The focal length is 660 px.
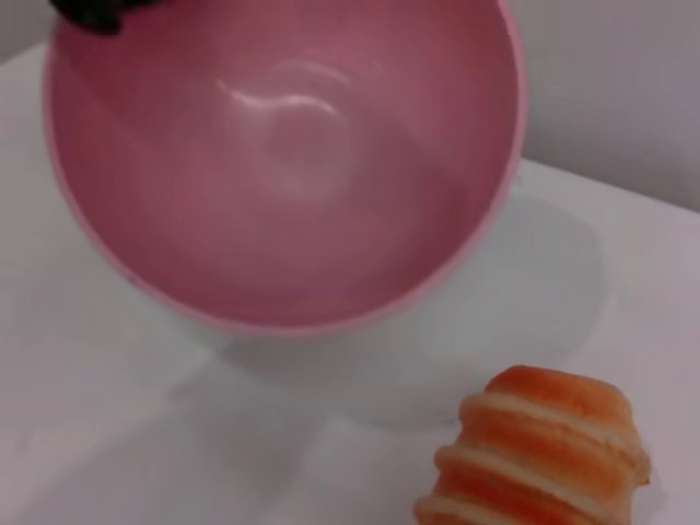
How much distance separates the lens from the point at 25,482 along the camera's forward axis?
0.958ft

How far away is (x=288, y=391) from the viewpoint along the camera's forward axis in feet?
1.020

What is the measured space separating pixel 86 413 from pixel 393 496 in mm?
152

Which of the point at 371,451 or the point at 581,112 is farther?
the point at 581,112

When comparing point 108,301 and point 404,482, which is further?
point 108,301

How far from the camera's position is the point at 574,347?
308 millimetres

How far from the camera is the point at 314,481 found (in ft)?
0.909

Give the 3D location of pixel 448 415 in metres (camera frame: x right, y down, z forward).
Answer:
(0.040, 0.066, 0.291)

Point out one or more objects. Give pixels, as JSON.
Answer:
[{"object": "pink bowl", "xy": [286, 165]}]

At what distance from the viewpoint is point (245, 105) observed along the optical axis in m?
0.297

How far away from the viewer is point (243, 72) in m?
0.293

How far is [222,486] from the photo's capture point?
0.281 m

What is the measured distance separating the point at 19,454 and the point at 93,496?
0.153ft

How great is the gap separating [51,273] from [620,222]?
0.321m

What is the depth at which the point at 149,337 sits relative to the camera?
0.346 metres

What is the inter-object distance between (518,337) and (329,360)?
91 mm

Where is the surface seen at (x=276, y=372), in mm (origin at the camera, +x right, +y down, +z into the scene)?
(-39, 52, 319)
